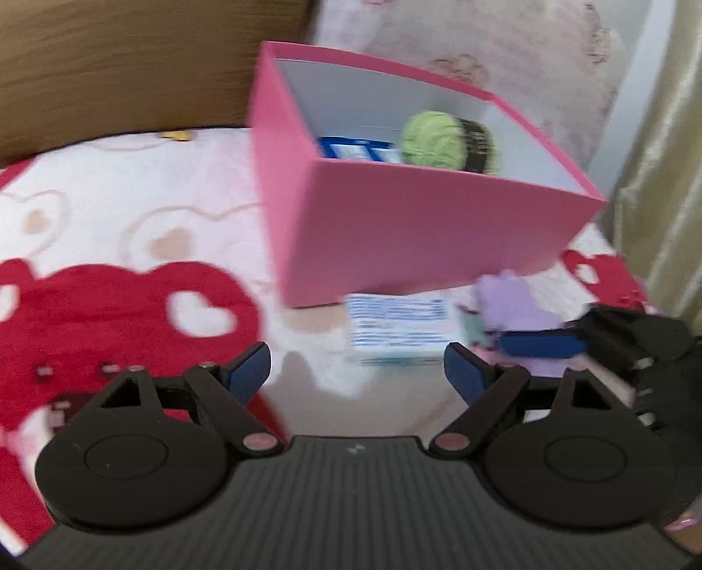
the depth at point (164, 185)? about 9.5 inches
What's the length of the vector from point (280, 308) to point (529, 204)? about 7.2 inches
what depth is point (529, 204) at about 8.0 inches
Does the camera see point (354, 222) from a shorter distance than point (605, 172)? yes
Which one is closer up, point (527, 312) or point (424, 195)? point (424, 195)
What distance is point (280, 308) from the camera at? about 8.1 inches
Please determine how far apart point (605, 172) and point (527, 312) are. about 29.6 inches
